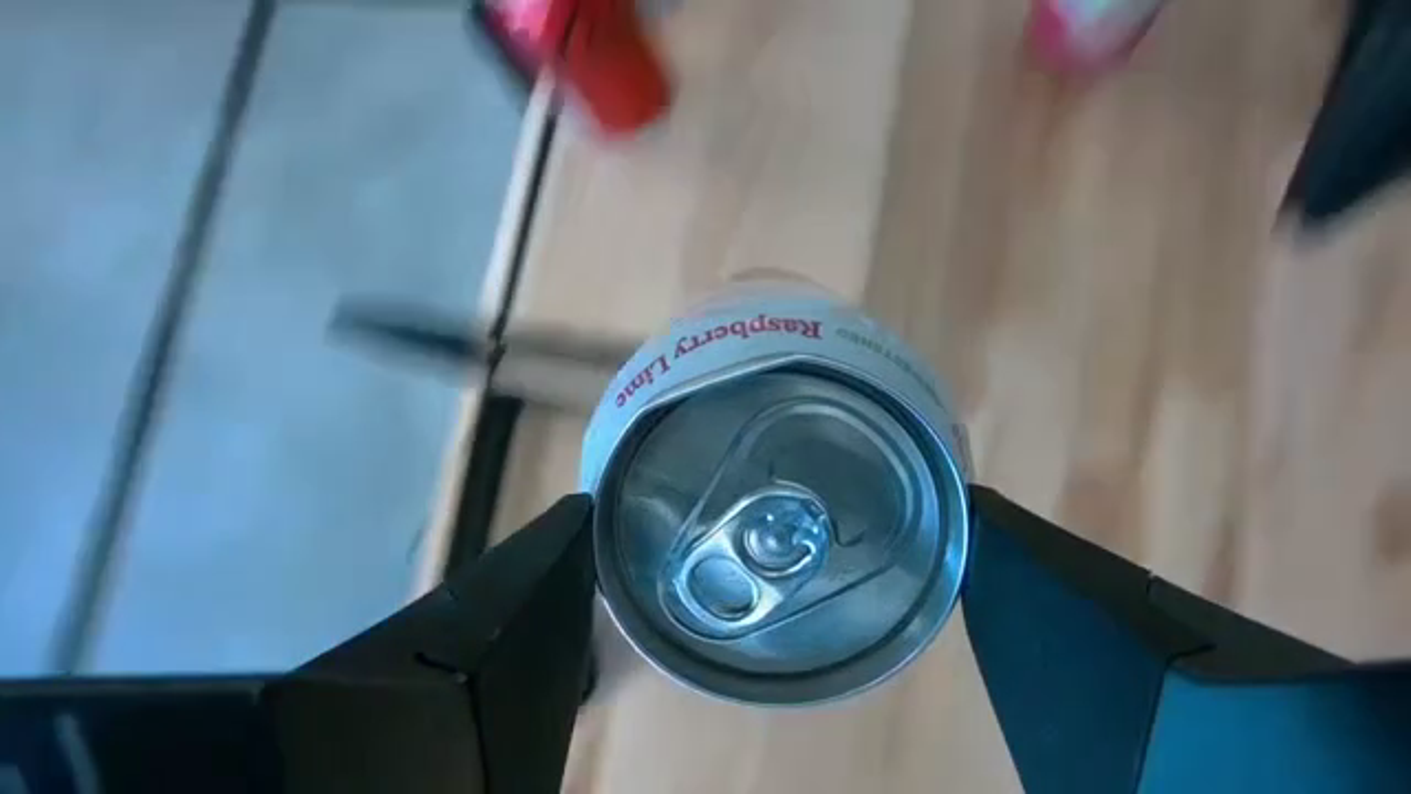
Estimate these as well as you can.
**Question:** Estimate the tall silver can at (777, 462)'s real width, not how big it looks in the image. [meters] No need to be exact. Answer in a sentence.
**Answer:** The real-world width of the tall silver can at (777, 462) is close to 0.05 meters.

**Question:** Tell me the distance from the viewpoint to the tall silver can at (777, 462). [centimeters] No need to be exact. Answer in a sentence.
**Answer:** The distance between the lens and the tall silver can at (777, 462) is 10 centimeters.

